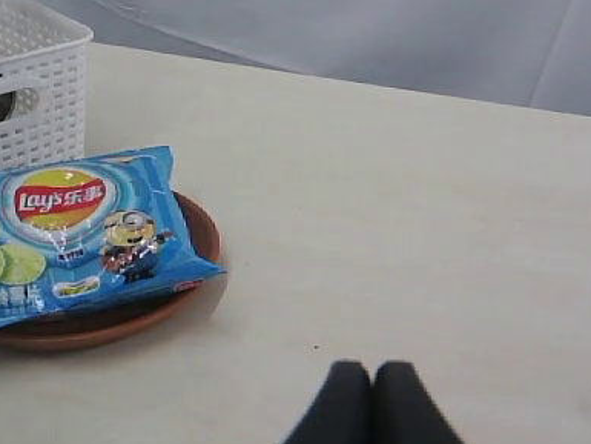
- Depth check: which is nearer the camera, pixel <132, 228> or pixel <390, 97>?
[A] pixel <132, 228>
[B] pixel <390, 97>
- A
- What's the distance to pixel <249, 304> from the camera position?
[A] 0.421 meters
[B] 0.921 meters
[C] 0.192 meters
[D] 0.088 meters
- A
- how far is pixel <132, 228> from pixel <392, 209> in real life
[A] 0.196 meters
[B] 0.339 meters
[C] 0.066 meters
[D] 0.114 meters
- A
- If I'm looking through this camera, how far away is pixel <392, 209>?
[A] 0.514 meters
[B] 0.825 meters
- A
- Is the distance from the camera to pixel <525, 315> greater than the distance to pixel <129, 381>?
[A] Yes
[B] No
- A
